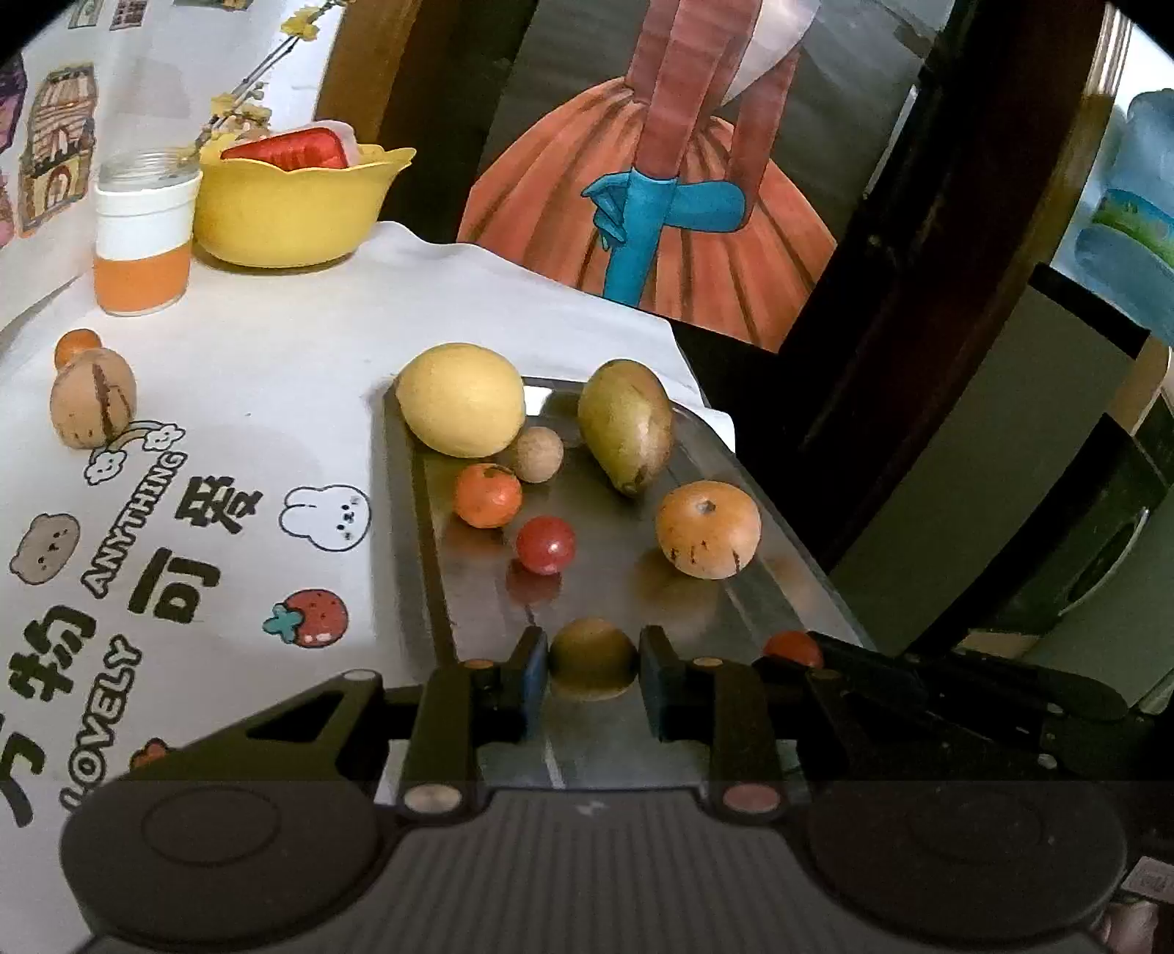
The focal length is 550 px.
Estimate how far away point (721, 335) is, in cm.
89.9
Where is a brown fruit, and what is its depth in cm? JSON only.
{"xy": [591, 655], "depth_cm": 14.8}
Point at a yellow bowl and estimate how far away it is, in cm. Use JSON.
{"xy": [294, 213], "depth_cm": 31.0}
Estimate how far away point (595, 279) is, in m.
0.800
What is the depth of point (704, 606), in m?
0.241
